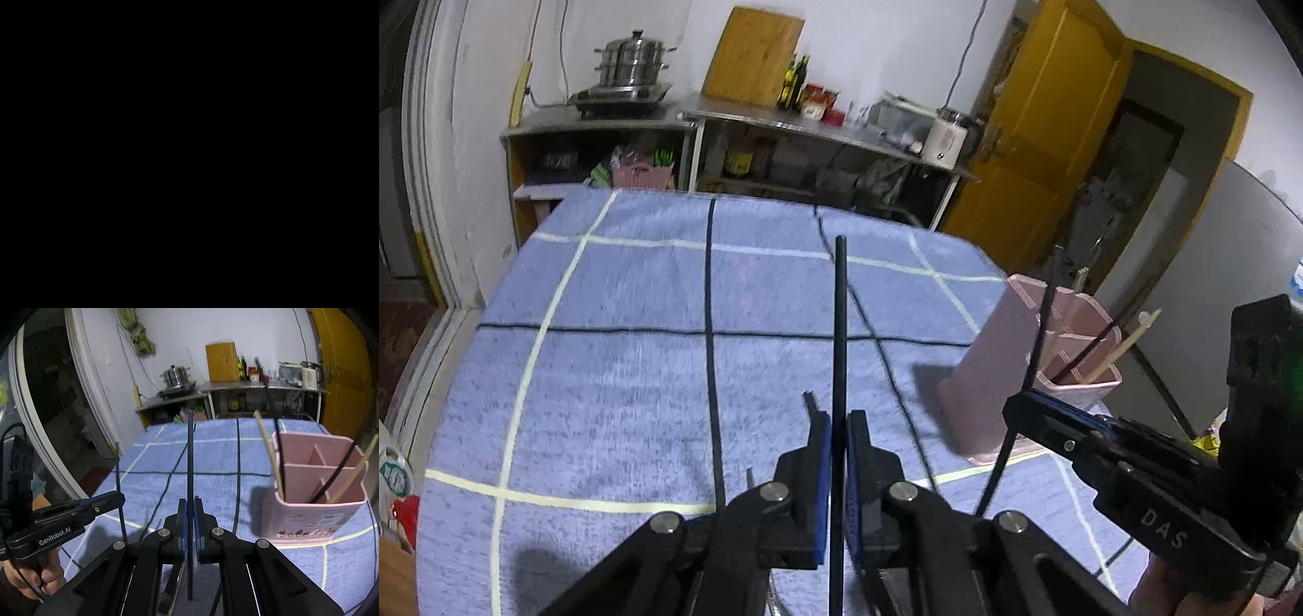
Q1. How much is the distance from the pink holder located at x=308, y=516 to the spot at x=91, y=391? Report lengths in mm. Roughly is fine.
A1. roughly 1424 mm

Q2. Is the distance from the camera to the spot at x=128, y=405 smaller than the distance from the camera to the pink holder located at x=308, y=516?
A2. no

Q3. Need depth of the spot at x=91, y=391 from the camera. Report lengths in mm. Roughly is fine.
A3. roughly 907 mm

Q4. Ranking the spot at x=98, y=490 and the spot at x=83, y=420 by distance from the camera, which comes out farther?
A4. the spot at x=83, y=420

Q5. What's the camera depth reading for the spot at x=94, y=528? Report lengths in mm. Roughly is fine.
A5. roughly 278 mm

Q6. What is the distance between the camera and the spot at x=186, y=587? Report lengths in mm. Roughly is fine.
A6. roughly 160 mm

